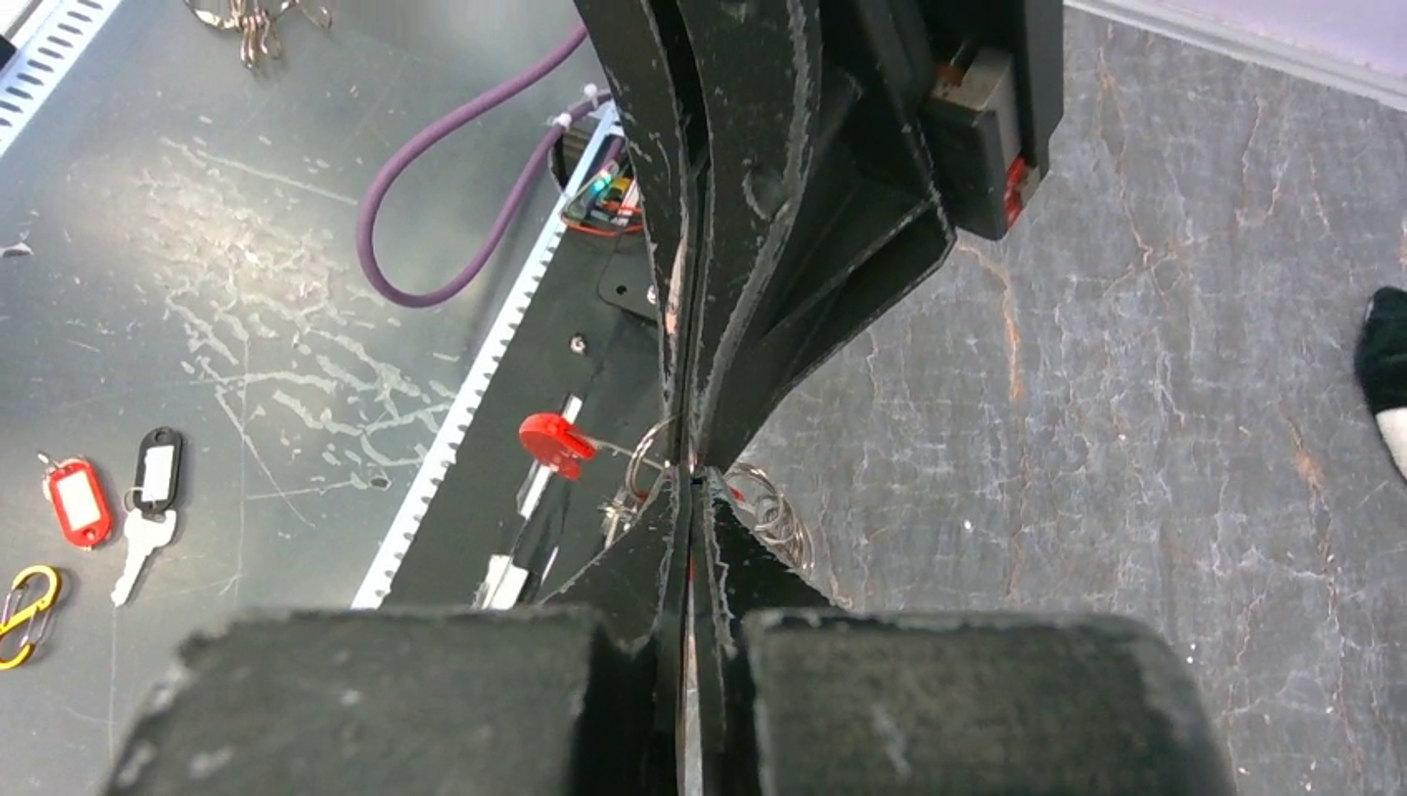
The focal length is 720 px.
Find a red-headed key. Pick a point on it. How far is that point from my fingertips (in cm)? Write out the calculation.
Where the fingertips would meet: pixel (692, 481), depth ≈ 15.0 cm
Red-headed key: pixel (70, 476), depth ≈ 38.7 cm
Ahead = object depth - fingertip depth = 38.7 - 15.0 = 23.7 cm
Right of the fingertips ≈ -34.1 cm
Down from the fingertips ≈ 2.5 cm
Distance = √(ahead² + right² + down²) = √(23.7² + (-34.1)² + 2.5²) = 41.6 cm
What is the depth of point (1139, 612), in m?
0.38
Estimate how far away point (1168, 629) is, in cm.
37.9
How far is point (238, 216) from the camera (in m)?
0.43
